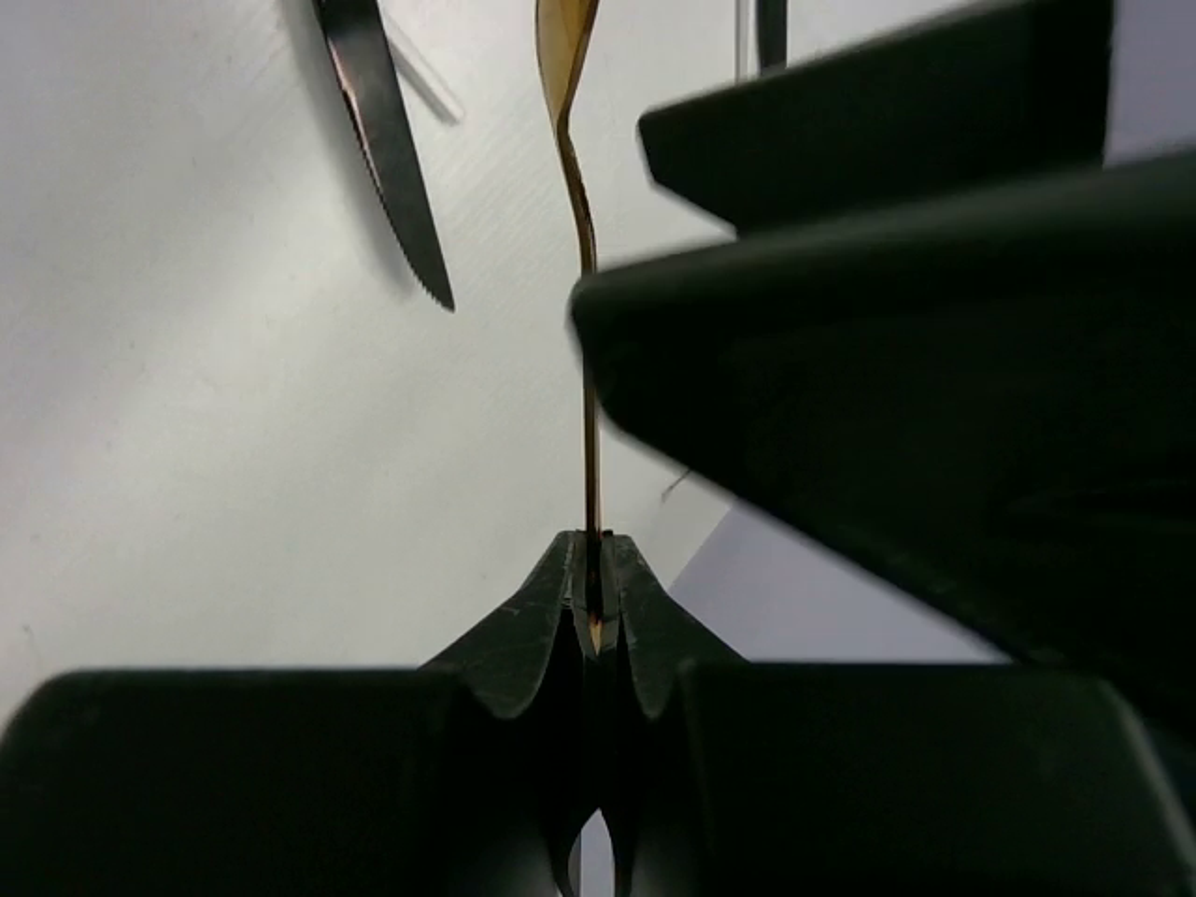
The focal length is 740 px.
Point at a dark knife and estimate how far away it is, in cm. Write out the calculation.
Pixel: (384, 141)
Edge pixels: (367, 160), (413, 145)
Apparent size = sqrt((413 - 367)**2 + (160 - 145)**2) = 48 px
Actual size ~ 1.6 cm
Distance = focal length * actual size / apparent size = 740 * 1.6 / 48 = 24.7 cm
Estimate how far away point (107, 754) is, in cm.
3.2
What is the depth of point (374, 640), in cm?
36.8
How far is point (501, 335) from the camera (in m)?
0.33
